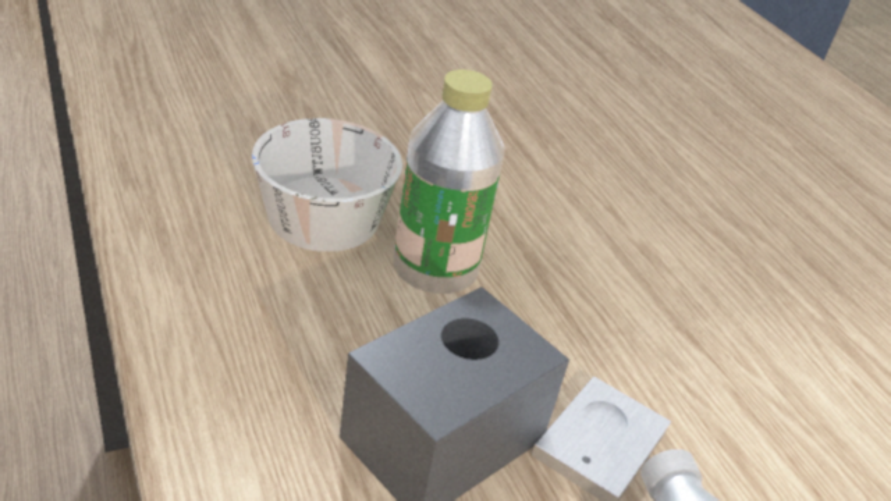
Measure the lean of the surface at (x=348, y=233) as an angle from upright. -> 13 degrees
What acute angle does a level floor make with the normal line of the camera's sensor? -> 38 degrees
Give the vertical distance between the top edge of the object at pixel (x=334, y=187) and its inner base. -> 4.4 centimetres
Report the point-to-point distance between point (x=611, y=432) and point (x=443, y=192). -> 18.2 centimetres
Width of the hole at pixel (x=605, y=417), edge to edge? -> 2.8 centimetres
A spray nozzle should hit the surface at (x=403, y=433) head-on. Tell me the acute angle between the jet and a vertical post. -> 90 degrees
